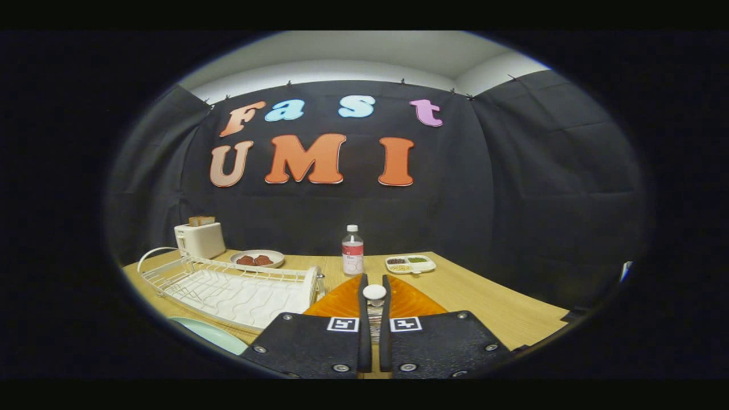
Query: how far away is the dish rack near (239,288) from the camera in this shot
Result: 335 millimetres.
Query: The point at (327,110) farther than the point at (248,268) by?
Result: 409 millimetres.
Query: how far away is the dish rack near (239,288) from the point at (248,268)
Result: 66 millimetres.
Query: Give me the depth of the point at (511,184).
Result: 721 millimetres.
